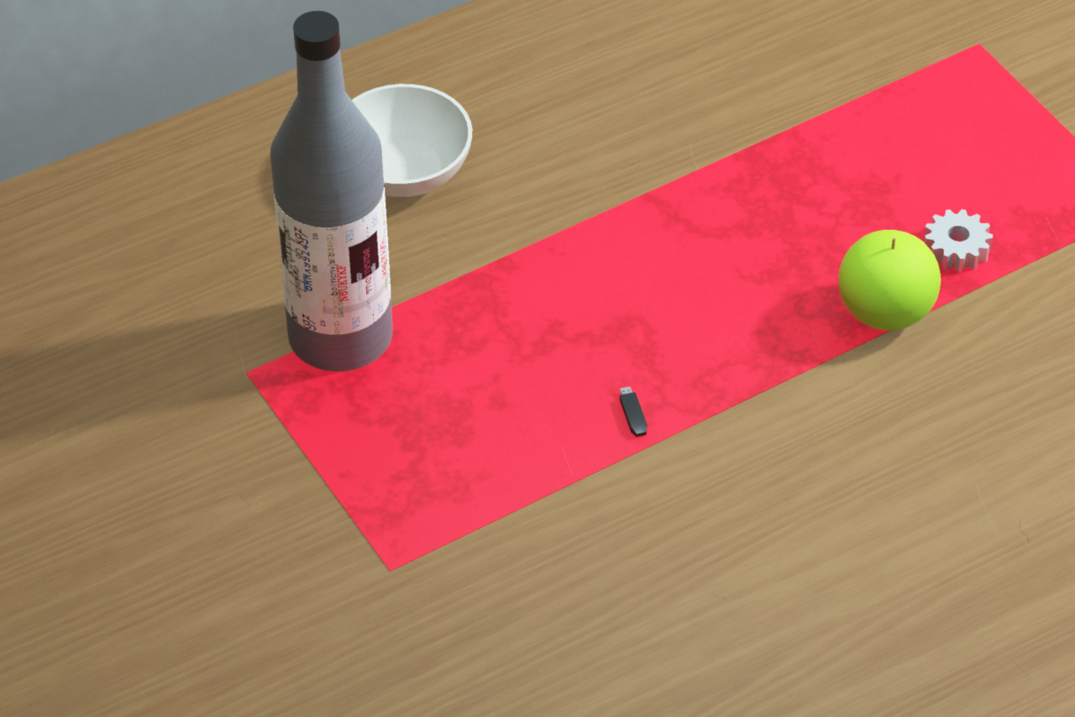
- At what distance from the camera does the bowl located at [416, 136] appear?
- About 8.0ft
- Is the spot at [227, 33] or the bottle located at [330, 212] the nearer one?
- The bottle located at [330, 212]
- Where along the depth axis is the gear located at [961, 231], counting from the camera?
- About 7.7ft
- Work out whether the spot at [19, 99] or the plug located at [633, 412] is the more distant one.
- The spot at [19, 99]
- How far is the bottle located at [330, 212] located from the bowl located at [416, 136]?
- About 0.9ft
